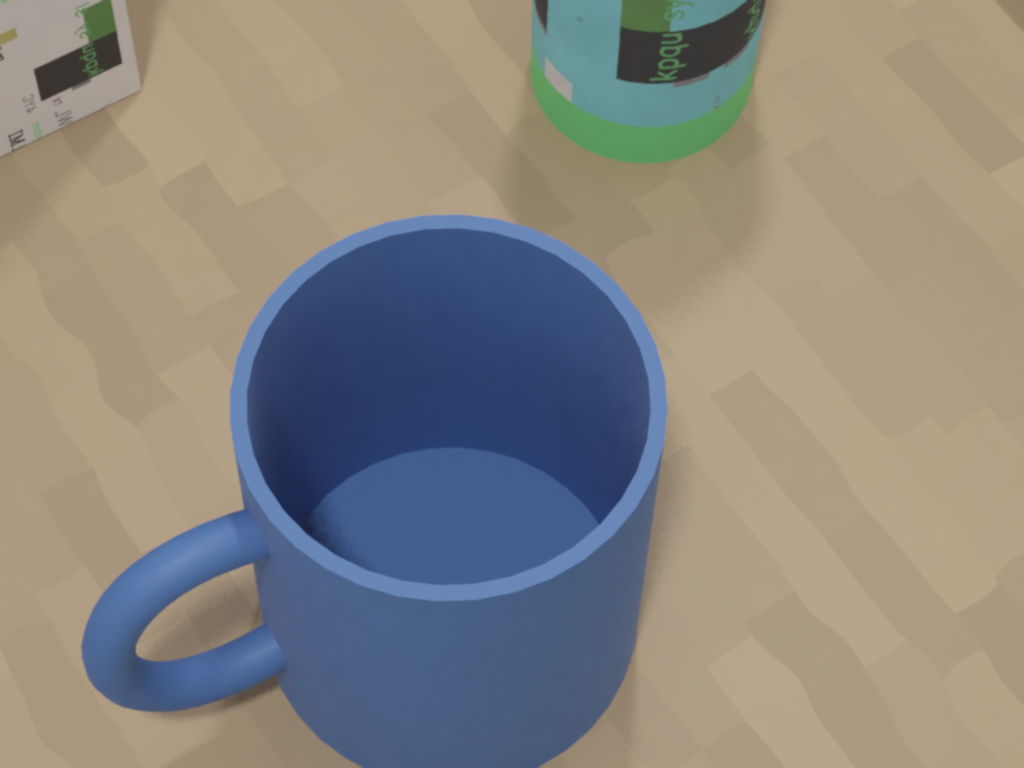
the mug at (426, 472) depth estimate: 57.0 cm
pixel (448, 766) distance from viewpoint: 53.0 cm
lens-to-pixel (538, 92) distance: 61.6 cm
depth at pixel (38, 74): 59.3 cm
